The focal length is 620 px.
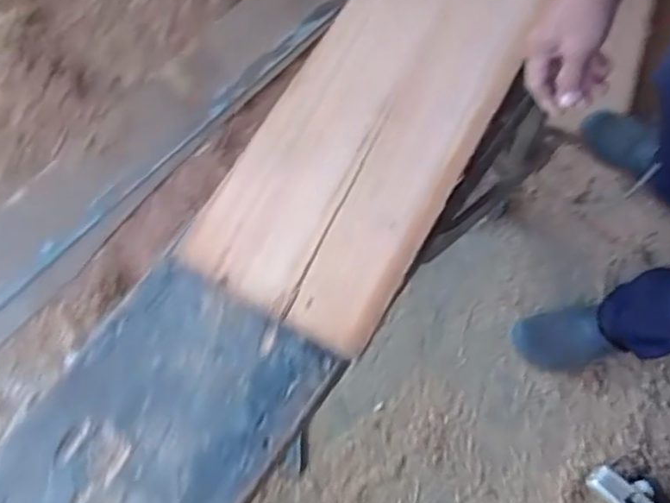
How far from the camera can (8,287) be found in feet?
3.795

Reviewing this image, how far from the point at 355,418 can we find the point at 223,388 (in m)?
0.498

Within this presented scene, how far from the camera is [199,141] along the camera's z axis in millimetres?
1209

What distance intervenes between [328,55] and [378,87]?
7.9 cm

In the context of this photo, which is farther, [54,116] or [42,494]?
[54,116]

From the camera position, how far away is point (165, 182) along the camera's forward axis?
1.205 metres

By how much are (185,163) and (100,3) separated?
12.73 inches

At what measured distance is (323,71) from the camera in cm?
81.5

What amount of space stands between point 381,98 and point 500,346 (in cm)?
59.5

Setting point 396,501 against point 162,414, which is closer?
point 162,414

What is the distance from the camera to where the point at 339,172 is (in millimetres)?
770

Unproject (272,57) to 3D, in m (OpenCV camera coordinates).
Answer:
(-0.122, -0.382, 1.217)

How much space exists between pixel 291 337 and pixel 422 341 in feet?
1.756

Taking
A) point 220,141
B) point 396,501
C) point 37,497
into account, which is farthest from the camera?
point 220,141

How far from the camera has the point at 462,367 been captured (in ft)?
3.836

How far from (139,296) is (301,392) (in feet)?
0.750

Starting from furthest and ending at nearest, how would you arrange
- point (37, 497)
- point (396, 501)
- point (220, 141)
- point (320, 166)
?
1. point (220, 141)
2. point (396, 501)
3. point (320, 166)
4. point (37, 497)

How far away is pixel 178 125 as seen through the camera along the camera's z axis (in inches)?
46.78

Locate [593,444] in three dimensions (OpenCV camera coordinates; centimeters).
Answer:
(46.7, 34.9, 110.9)

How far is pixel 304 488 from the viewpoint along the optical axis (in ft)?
3.601

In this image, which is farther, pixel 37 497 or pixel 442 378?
pixel 442 378

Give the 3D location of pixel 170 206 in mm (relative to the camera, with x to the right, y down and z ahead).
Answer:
(-316, -86, 1184)

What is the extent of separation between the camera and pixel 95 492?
0.655m
